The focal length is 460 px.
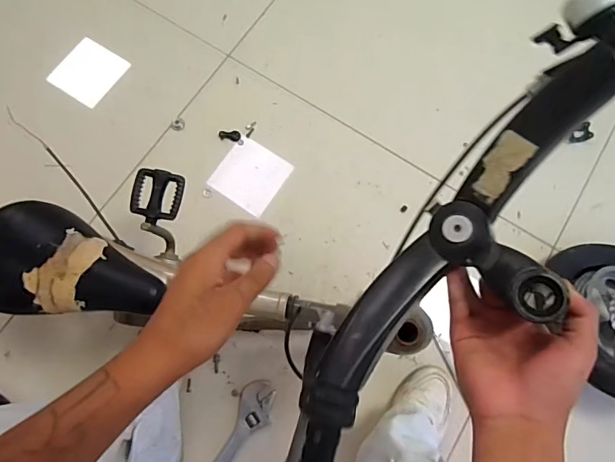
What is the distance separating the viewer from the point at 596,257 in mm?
854

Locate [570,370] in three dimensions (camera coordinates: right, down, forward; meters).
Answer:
(0.183, 0.096, 0.324)

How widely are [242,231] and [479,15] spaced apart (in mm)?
921

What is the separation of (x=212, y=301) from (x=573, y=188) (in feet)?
2.905

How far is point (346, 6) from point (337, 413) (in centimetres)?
99.2

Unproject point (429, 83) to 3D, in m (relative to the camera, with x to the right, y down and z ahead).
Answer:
(0.272, -0.330, 1.000)

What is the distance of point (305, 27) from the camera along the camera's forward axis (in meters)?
1.038

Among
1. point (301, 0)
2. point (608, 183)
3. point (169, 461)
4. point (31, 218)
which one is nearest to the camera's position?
point (31, 218)

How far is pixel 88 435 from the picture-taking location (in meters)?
0.298

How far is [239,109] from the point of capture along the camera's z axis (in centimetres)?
97.0

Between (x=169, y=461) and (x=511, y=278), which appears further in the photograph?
(x=169, y=461)

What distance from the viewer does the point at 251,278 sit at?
0.337 metres

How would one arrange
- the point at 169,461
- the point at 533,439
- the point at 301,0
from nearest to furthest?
the point at 533,439, the point at 169,461, the point at 301,0

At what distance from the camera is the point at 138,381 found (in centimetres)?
30.6

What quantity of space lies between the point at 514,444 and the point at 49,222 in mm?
531

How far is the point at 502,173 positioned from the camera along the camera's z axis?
0.303 metres

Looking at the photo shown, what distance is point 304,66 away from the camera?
3.339ft

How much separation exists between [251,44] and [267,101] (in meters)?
0.150

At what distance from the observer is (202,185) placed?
0.926 m

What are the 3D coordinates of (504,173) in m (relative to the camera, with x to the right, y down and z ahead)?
(0.131, -0.039, 0.302)

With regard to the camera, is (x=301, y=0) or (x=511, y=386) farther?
(x=301, y=0)

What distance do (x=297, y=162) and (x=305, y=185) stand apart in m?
0.053

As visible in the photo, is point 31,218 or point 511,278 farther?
point 31,218
